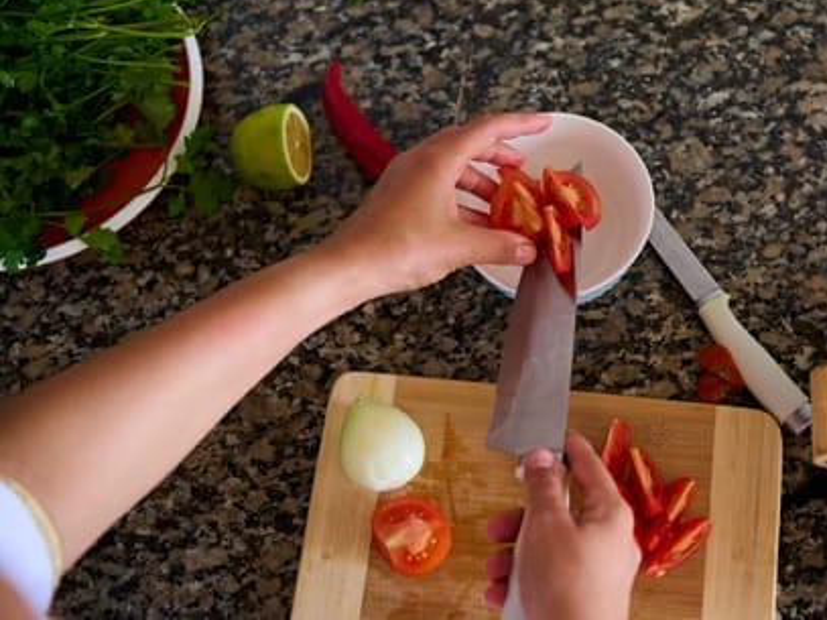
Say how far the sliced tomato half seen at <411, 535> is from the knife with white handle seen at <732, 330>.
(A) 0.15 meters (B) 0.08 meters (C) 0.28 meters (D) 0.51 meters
C

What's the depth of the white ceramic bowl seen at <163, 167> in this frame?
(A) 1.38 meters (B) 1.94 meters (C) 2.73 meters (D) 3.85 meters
A

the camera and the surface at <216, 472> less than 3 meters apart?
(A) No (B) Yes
B

